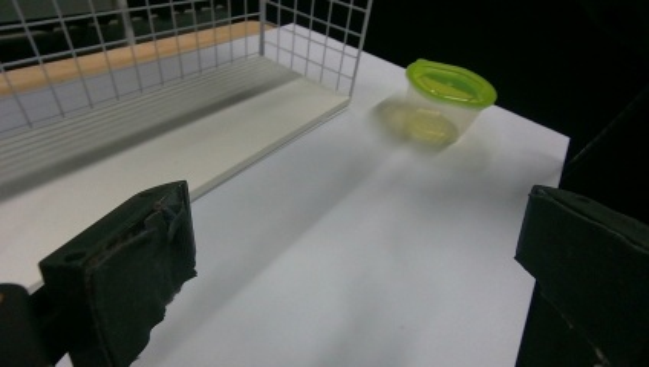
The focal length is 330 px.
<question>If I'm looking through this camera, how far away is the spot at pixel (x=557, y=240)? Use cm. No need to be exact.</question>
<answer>approximately 7 cm</answer>
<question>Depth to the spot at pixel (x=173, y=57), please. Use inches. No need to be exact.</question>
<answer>approximately 17 in</answer>
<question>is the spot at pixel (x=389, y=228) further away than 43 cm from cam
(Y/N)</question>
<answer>N</answer>
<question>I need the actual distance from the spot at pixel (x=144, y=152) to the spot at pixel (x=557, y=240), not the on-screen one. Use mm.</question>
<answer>approximately 299 mm</answer>
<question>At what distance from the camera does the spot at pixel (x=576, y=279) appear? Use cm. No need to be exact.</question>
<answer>approximately 7 cm</answer>
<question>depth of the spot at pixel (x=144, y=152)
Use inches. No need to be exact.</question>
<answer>approximately 11 in</answer>
